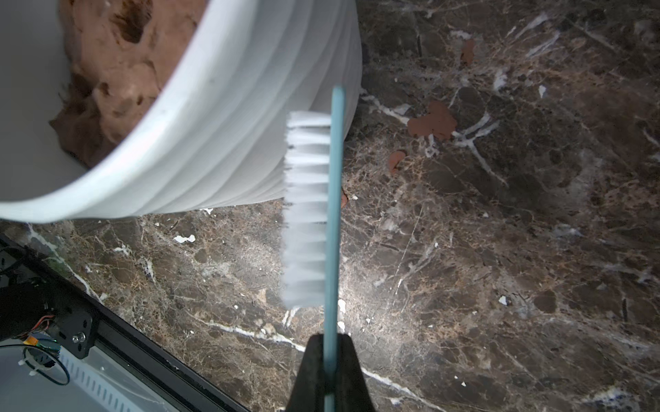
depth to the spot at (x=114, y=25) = 0.111 metres
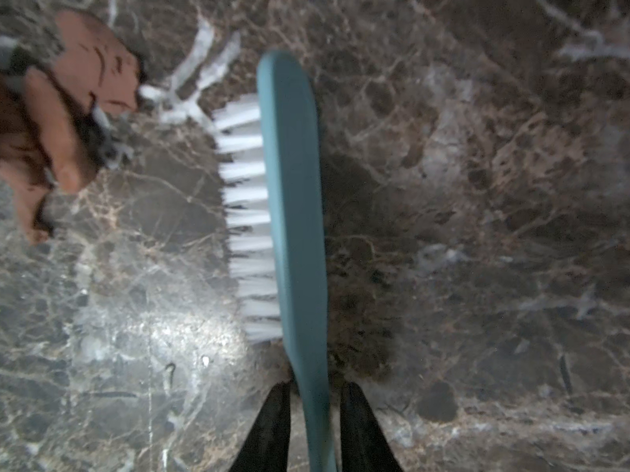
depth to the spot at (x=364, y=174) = 0.092 metres
